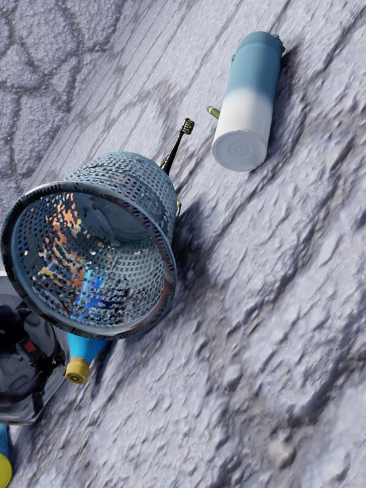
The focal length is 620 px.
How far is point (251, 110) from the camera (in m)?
0.750
